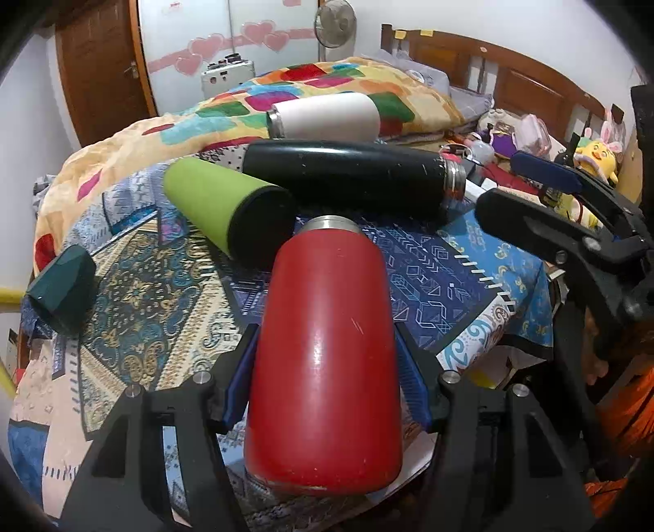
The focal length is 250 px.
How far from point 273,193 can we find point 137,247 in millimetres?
192

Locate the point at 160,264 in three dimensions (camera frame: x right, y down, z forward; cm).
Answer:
(-16.4, 0.1, 20.7)

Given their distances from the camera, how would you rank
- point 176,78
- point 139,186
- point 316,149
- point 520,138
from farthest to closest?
point 176,78 > point 520,138 > point 139,186 > point 316,149

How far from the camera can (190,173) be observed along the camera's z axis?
0.201 m

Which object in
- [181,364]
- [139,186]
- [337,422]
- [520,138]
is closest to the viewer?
[337,422]

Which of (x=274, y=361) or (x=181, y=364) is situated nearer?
(x=274, y=361)

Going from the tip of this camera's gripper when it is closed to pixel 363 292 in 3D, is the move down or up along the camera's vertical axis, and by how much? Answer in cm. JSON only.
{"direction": "up", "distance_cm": 2.3}

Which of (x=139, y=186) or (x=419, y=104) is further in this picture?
(x=419, y=104)

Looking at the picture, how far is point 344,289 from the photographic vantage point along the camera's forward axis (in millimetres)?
96

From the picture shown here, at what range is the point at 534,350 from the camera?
201mm

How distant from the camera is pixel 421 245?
20.7cm

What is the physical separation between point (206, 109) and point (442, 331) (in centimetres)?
74.0

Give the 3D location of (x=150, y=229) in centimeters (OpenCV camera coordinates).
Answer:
(-21.5, -4.1, 24.7)

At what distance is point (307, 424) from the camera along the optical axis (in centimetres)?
6.4

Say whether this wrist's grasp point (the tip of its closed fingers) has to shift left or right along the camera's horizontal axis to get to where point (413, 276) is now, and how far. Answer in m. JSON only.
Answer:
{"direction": "right", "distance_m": 0.065}

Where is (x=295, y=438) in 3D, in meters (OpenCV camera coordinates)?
(-0.010, 0.052, 0.061)

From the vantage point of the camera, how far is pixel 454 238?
8.35 inches

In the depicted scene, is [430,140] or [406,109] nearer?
[406,109]

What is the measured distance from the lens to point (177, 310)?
172 millimetres

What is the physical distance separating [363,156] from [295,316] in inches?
6.28

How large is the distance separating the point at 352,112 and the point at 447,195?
0.544 ft

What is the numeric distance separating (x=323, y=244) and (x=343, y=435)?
7.7 centimetres

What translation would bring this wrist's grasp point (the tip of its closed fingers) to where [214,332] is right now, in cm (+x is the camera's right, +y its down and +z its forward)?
(-8.0, 1.4, 2.9)

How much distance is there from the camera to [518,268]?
0.183m

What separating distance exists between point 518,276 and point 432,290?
9.4 cm

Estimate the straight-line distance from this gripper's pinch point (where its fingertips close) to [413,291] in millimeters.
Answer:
78

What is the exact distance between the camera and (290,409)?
6.8cm
